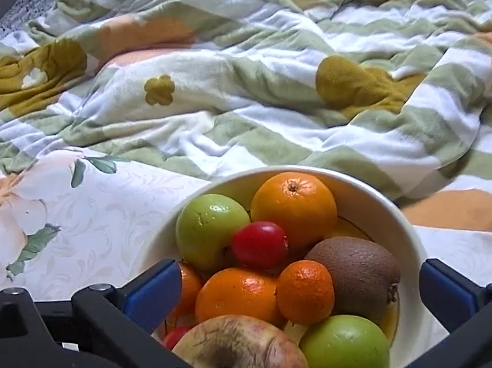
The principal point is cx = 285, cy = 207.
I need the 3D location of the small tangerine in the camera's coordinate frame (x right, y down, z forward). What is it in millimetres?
(5, 63, 199)
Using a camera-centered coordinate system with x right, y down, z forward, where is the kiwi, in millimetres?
(32, 60, 223)
